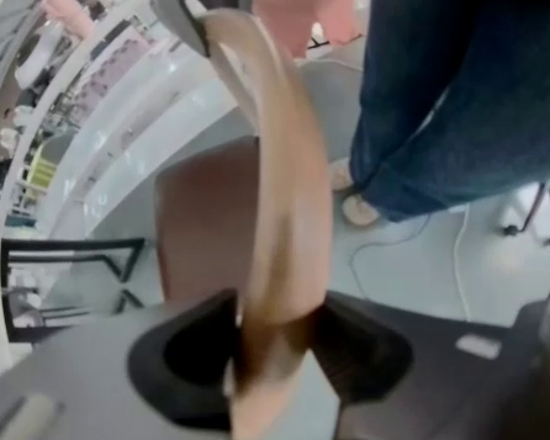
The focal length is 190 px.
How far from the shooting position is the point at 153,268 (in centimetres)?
91.4

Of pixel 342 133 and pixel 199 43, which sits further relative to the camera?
pixel 342 133

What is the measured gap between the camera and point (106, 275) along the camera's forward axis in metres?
1.014

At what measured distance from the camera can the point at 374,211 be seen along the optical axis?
0.672m

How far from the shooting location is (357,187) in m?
0.707

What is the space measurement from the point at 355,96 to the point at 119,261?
1675 millimetres

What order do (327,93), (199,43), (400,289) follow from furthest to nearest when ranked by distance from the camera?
1. (327,93)
2. (400,289)
3. (199,43)

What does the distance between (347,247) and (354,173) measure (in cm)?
29.1

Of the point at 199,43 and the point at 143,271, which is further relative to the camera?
the point at 143,271

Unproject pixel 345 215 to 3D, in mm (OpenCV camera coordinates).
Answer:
(280, -16, 709)

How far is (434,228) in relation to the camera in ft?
2.061

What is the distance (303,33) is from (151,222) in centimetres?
139.0

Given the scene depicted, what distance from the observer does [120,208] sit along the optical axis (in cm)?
107.0

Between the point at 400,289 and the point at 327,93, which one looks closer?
the point at 400,289

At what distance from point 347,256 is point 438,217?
0.426 m

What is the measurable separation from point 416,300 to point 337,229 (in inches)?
16.68

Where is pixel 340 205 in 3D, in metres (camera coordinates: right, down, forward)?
(0.270, -0.058, 0.734)

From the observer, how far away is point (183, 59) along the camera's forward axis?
620 mm

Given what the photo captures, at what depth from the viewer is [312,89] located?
810 mm

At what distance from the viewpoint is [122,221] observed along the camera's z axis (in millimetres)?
1043

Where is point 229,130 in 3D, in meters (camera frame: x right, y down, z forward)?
(-0.244, -0.486, 0.913)

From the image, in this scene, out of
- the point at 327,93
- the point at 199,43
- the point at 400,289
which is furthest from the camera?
the point at 327,93

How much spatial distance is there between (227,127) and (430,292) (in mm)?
1224
